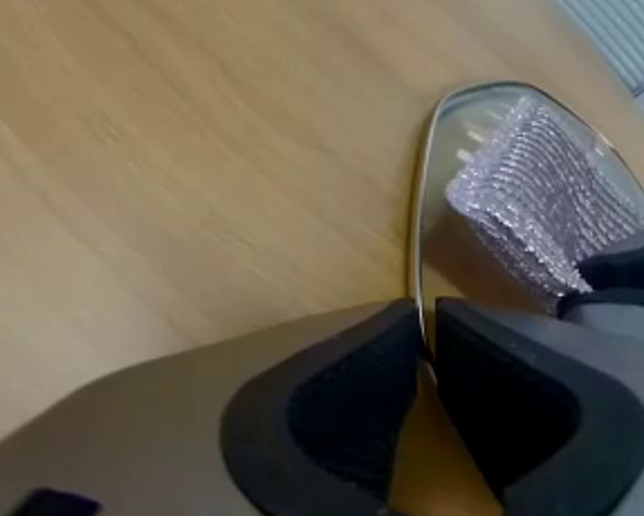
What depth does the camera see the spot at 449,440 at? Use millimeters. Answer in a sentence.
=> Seen from the camera, the spot at 449,440 lies at a depth of 117 millimeters.
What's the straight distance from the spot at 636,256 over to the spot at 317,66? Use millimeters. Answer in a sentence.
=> A straight line from the spot at 636,256 to the spot at 317,66 would be 157 millimeters long.
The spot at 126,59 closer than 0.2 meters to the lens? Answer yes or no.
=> yes
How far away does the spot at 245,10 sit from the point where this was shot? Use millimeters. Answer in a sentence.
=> The z-distance from the camera to the spot at 245,10 is 140 millimeters.
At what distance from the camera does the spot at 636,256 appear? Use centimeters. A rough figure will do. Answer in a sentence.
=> In camera coordinates, the spot at 636,256 has a depth of 8 centimeters.
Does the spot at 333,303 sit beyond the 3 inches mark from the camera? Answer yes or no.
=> yes
